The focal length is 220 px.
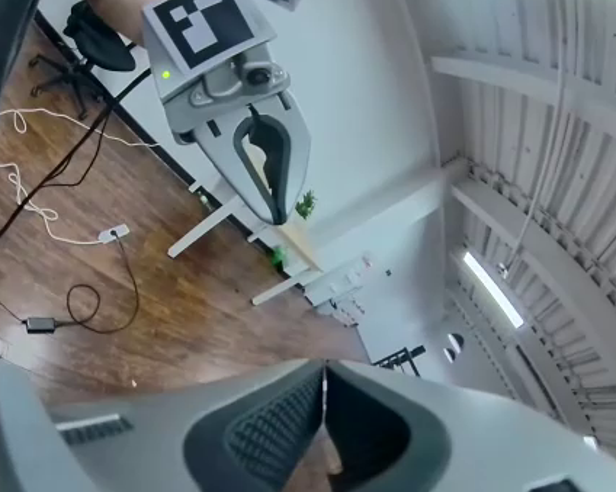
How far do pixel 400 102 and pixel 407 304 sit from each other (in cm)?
474.8

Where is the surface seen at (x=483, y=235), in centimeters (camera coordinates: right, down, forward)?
(288.8, -16.2, 296.3)

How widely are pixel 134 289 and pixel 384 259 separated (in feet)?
11.752

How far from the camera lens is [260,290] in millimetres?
2318

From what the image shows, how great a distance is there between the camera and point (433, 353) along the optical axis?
5.480 metres

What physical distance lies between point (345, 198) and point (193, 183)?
175.7cm

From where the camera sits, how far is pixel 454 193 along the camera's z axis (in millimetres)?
2600

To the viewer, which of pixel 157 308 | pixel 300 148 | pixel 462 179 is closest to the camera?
pixel 300 148

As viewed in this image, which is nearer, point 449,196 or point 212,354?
point 212,354

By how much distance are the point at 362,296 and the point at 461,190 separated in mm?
2884

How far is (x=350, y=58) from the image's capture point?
1.625 meters

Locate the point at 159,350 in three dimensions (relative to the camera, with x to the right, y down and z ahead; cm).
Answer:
(-80.0, 55.5, 99.0)

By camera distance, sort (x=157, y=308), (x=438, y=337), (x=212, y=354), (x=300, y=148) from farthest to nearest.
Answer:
(x=438, y=337) → (x=212, y=354) → (x=157, y=308) → (x=300, y=148)

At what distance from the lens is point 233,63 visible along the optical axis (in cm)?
12.3

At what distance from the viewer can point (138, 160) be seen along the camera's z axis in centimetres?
150.5

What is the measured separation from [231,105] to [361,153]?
2.480 meters

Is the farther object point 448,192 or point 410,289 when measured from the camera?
point 410,289

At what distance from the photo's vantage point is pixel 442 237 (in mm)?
3586

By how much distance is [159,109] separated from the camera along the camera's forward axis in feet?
5.038

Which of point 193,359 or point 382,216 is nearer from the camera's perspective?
point 193,359

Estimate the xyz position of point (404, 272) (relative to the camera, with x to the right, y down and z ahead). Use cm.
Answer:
(198.5, 54.7, 421.0)

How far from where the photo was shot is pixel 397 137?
7.393 feet

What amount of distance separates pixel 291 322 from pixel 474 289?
4.394m
